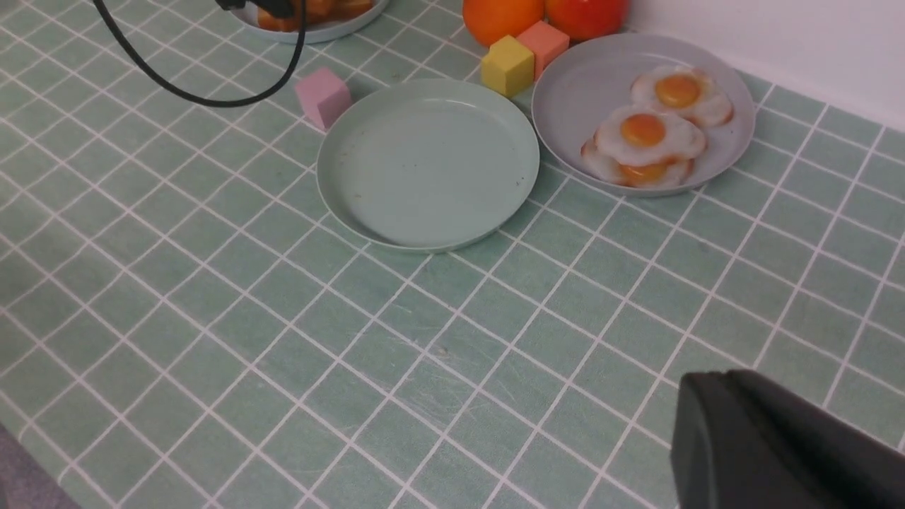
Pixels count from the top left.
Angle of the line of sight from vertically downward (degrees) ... 34 deg
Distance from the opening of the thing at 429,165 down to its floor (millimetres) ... 13 mm
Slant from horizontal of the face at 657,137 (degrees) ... 10 deg
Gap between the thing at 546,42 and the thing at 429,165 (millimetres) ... 41 mm
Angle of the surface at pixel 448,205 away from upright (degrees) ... 88 deg
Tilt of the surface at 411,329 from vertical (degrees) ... 90 deg
